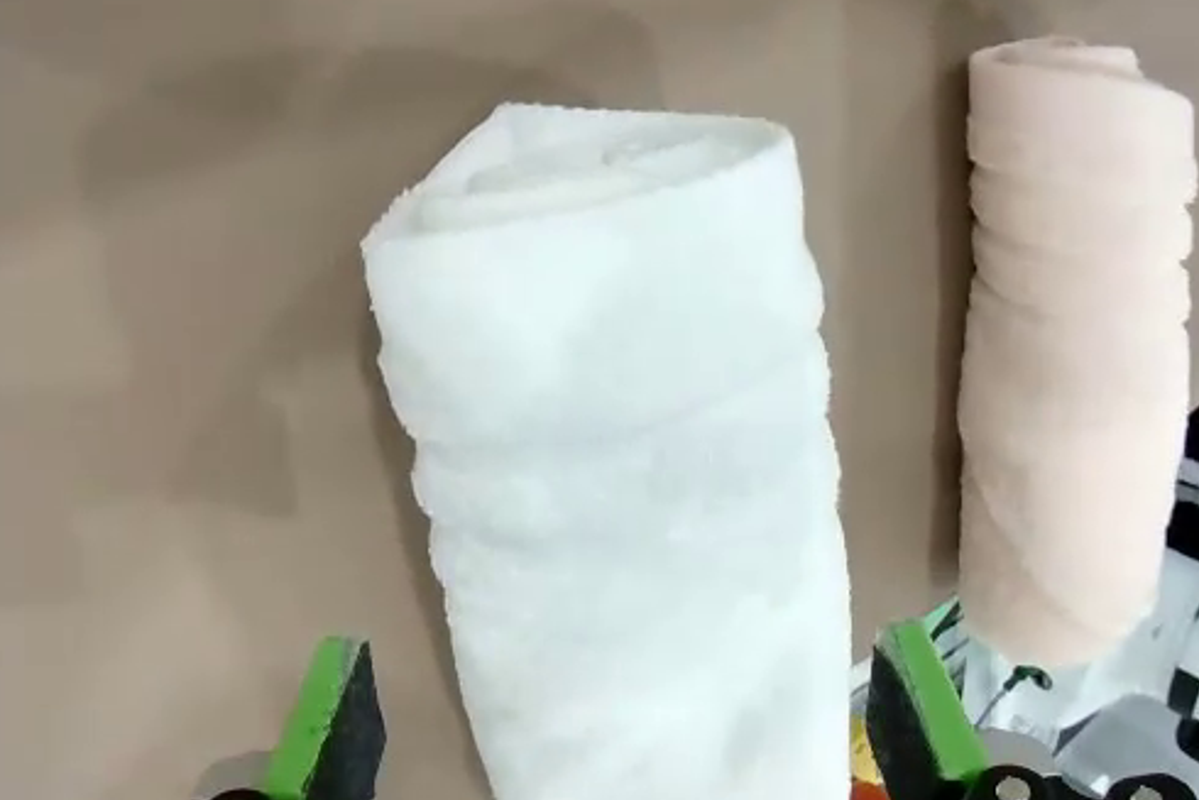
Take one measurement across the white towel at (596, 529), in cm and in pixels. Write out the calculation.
Physical size ≈ 8.5 cm
Opposite edges: (429, 546), (838, 505)
Apparent size = √((838 − 429)² + (546 − 505)²) = 411 px
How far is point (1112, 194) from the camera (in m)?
0.227
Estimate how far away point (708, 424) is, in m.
0.152
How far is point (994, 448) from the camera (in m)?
0.281
